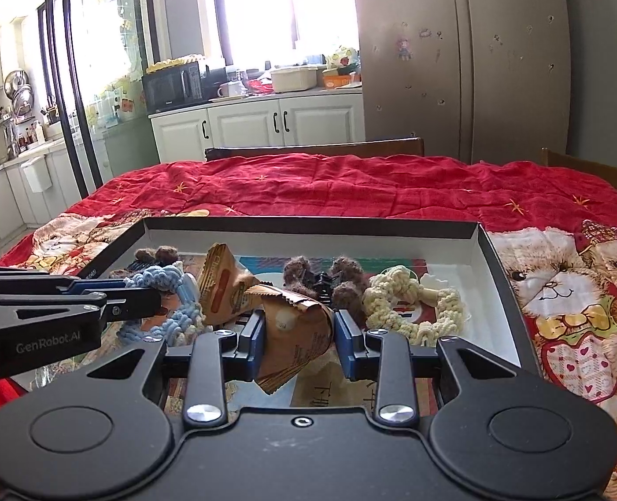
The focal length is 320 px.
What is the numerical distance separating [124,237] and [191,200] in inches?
6.51

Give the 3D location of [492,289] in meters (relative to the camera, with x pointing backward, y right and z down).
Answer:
(-0.195, 0.123, 0.027)

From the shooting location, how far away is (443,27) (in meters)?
0.944

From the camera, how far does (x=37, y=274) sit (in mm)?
148

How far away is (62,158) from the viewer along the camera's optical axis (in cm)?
192.4

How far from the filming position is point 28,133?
2413 mm

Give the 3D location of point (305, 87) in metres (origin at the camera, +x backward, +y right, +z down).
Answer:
(-1.651, -0.011, -0.895)

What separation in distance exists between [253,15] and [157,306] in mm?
2275

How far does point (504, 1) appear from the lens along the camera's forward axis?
2.639ft

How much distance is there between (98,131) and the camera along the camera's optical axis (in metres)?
1.566

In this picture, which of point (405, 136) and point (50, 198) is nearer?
point (405, 136)

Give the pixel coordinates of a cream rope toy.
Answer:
(410,300)

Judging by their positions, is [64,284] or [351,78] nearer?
[64,284]

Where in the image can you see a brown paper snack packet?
(300,335)

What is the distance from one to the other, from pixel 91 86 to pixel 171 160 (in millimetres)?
738

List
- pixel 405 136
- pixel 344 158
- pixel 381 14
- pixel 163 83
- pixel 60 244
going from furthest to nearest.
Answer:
1. pixel 163 83
2. pixel 405 136
3. pixel 381 14
4. pixel 344 158
5. pixel 60 244

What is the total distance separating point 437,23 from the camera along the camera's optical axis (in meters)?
0.943

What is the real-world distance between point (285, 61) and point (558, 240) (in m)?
2.000

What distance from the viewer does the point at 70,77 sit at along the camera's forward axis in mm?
1237
